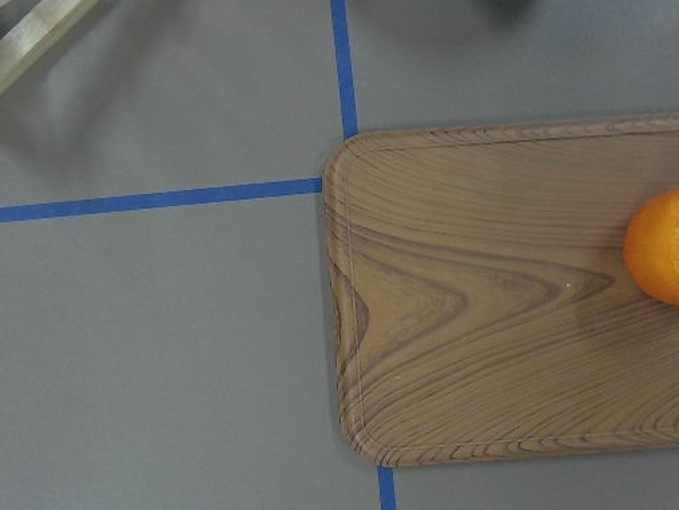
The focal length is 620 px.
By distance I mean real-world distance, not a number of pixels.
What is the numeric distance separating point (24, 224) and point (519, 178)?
12.96 inches

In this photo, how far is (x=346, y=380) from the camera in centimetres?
40.3

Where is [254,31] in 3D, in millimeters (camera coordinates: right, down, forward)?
(-58, -152, 424)

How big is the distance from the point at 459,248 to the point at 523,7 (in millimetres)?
172

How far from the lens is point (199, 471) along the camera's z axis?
40.1 cm

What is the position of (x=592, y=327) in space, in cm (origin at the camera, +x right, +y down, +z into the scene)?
(16.4, 4.7, 41.2)

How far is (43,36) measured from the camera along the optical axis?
0.397 meters

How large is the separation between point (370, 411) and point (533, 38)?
27.4 centimetres

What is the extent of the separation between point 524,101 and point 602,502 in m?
0.271

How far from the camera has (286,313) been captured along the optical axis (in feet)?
1.349

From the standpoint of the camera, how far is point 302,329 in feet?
1.348

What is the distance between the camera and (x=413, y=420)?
40.2 cm

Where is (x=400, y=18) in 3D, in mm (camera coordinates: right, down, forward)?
(41, -161, 429)

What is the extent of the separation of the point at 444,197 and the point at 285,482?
0.701ft

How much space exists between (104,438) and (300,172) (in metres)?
0.218

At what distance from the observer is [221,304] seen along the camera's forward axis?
1.344ft

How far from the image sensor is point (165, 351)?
1.330 feet

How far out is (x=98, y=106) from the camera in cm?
41.4
